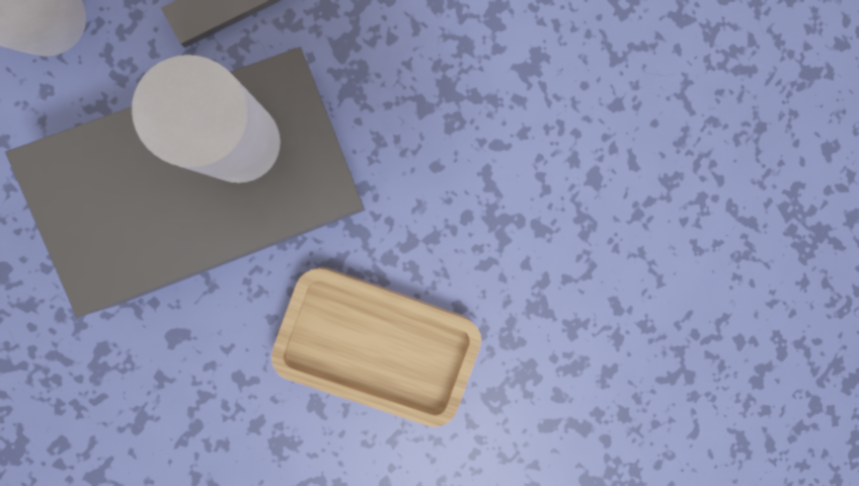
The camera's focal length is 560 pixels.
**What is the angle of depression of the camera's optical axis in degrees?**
84

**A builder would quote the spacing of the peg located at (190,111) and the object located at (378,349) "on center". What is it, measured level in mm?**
112

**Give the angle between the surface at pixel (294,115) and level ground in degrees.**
0

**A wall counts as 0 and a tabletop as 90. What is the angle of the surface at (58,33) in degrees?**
7

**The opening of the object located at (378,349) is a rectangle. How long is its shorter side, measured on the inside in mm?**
44

